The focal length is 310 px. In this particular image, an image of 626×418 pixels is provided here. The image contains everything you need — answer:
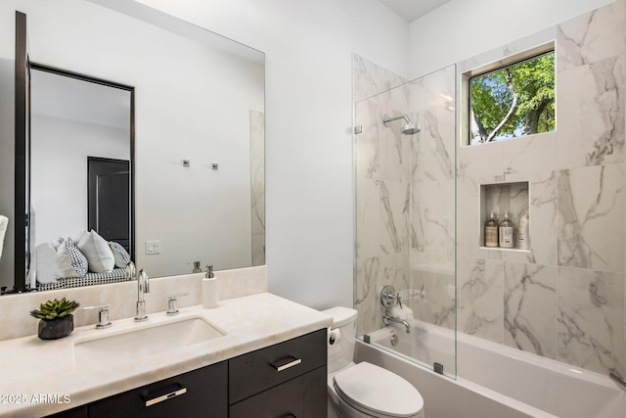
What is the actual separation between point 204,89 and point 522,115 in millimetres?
2071

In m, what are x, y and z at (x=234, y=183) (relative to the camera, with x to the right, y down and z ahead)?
(-0.40, -0.13, 1.59)

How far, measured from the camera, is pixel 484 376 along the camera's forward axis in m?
2.00

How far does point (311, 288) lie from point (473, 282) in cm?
120

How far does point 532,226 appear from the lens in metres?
1.97

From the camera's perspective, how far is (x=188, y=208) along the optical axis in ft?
4.75

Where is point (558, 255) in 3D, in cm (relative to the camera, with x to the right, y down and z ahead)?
(147, 28, 187)

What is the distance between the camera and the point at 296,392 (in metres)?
1.10

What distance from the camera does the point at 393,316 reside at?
210 cm

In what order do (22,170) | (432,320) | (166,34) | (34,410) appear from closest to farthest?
(34,410)
(22,170)
(166,34)
(432,320)

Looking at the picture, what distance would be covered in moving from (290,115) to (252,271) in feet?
2.98

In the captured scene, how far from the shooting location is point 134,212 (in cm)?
130

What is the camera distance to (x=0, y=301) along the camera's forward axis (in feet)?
3.38

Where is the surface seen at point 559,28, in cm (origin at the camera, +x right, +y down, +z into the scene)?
(148, -108, 186)

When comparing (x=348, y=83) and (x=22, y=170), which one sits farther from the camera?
(x=348, y=83)

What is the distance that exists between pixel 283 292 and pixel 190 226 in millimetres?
638

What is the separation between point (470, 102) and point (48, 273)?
8.98 feet

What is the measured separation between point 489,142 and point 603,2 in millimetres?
894

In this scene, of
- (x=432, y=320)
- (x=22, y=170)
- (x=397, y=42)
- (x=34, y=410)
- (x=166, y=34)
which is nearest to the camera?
(x=34, y=410)

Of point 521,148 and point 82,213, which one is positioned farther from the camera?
point 521,148

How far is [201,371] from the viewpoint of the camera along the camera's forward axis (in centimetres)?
88

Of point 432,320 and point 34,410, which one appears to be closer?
point 34,410

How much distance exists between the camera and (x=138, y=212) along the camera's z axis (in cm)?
131
